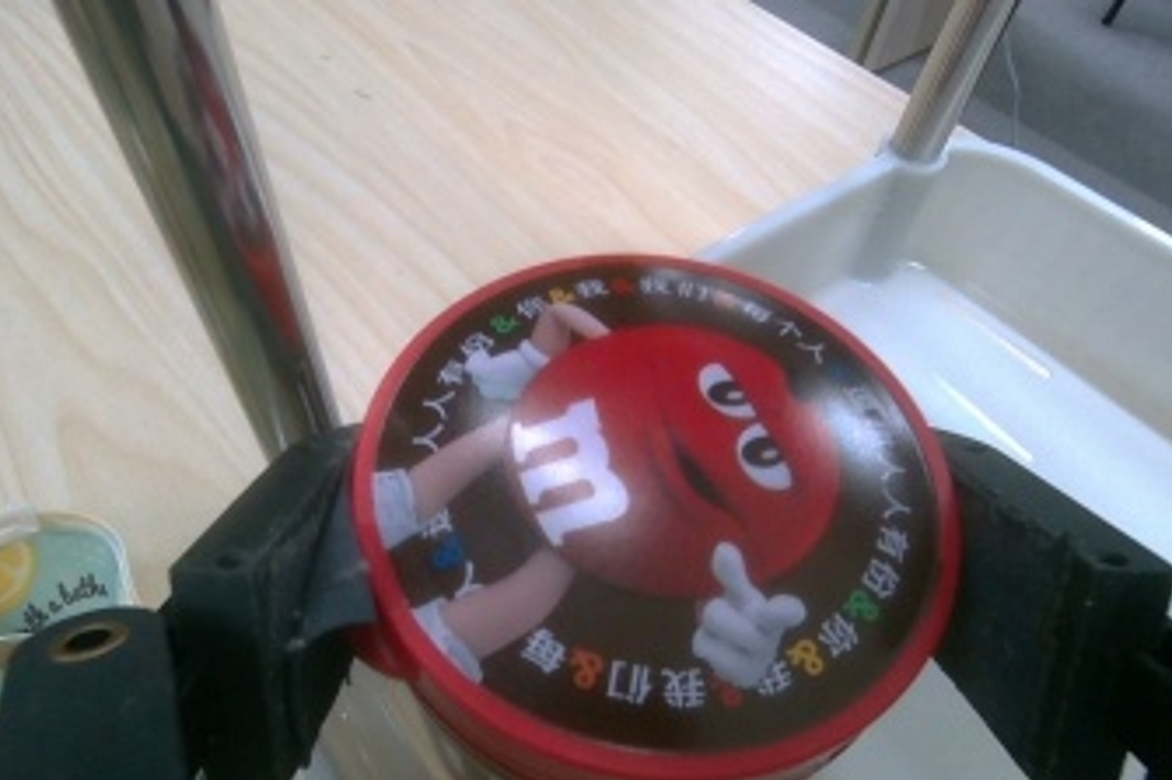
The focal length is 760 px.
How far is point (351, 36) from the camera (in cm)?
34.2
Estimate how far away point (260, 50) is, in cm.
33.0
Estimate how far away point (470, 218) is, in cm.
27.6
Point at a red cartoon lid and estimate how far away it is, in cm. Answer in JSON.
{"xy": [652, 494], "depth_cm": 7.7}
